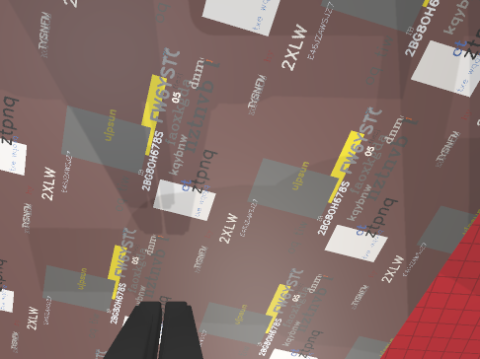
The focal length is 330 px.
Question: For alignment with the box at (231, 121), what lateral step should the arm take?
Answer: right 0.018 metres

Question: In order to align with pixel (253, 127), should the arm translate left or right?
Answer: right

Question: Compute the lateral displacement of pixel (402, 35) from the center of the fingertips.
Answer: right 0.058 metres

